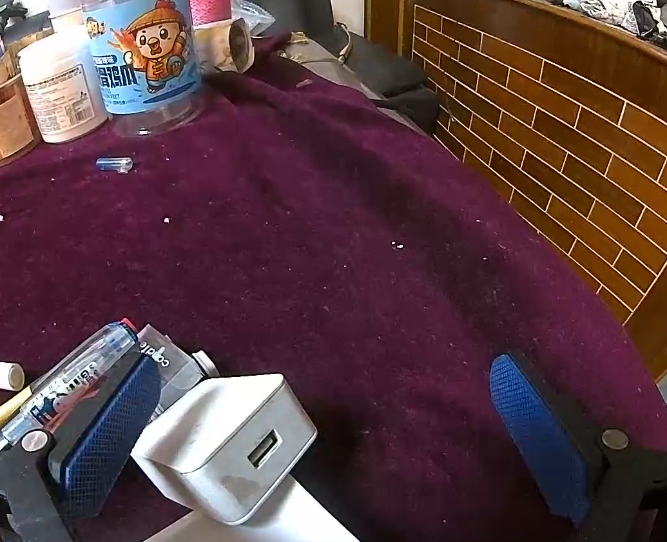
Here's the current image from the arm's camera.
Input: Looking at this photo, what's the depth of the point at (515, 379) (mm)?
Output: 96 mm
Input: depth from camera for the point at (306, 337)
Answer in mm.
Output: 177 mm
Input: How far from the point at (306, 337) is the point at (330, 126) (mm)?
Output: 154 mm
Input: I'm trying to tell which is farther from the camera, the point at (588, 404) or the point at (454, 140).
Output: the point at (454, 140)
